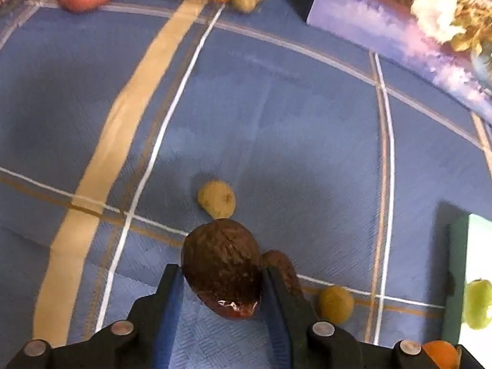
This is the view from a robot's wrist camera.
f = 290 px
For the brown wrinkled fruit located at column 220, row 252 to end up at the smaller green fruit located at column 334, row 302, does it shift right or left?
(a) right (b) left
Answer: (a)
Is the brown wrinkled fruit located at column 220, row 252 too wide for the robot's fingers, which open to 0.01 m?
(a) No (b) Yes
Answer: (b)
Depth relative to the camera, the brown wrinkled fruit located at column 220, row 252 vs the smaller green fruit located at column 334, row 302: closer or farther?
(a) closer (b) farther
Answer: (a)
